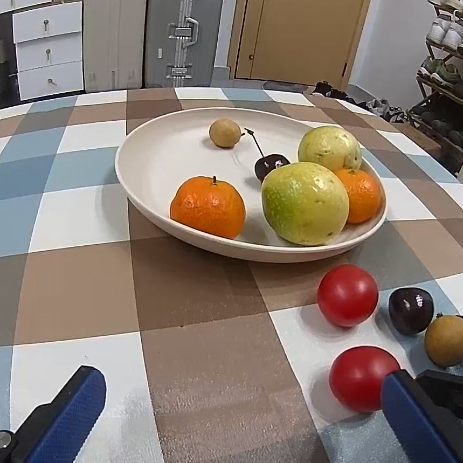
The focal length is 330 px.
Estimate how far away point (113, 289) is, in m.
0.183
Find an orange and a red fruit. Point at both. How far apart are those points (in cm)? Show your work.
Orange: pixel (205, 204), depth ≈ 19.6 cm
Red fruit: pixel (346, 289), depth ≈ 17.8 cm
Offset in the image plane ≈ 9.5 cm
Depth offset = 19.6 - 17.8 = 1.8 cm
Total distance = sqrt(offset in the image plane^2 + depth offset^2) = sqrt(9.5^2 + 1.8^2) = 9.7 cm
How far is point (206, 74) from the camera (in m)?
1.579
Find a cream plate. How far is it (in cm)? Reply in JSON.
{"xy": [170, 150], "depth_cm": 27.8}
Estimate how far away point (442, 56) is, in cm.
141.0
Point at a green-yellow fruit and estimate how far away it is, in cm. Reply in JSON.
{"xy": [304, 201], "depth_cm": 20.1}
